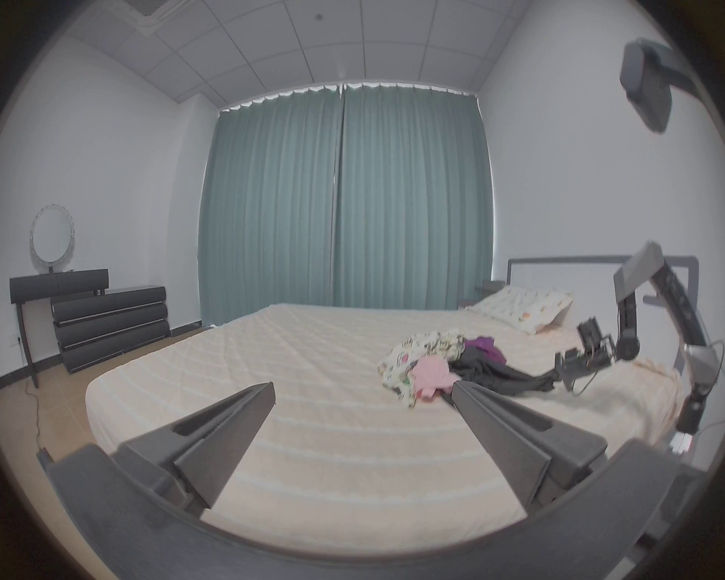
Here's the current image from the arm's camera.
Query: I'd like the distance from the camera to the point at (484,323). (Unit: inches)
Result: 44.0
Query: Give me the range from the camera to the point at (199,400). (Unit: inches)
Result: 13.6
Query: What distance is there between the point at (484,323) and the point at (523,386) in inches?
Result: 30.2
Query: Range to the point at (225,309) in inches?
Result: 77.0
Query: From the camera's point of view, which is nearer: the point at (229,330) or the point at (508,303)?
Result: point at (229,330)
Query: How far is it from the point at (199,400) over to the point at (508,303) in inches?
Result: 64.7
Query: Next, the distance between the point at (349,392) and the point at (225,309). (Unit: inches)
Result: 84.0
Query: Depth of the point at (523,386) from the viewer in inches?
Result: 16.7
